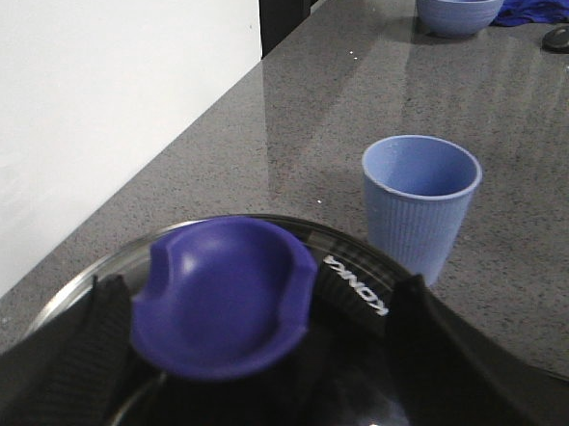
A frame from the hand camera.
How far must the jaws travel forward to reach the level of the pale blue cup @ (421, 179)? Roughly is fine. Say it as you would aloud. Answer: twenty-seven centimetres
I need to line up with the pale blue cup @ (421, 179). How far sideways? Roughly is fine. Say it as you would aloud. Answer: right fourteen centimetres
